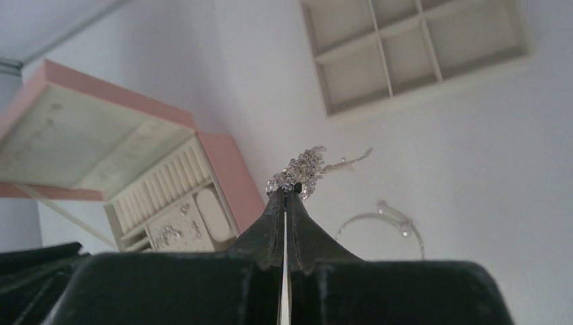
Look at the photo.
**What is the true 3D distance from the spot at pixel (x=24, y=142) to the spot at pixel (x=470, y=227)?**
20.0 inches

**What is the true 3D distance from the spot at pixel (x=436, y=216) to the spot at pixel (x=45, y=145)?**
18.5 inches

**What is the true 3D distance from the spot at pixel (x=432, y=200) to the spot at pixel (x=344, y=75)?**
7.5 inches

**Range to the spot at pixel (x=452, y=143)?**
13.1 inches

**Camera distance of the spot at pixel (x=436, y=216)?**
13.5 inches

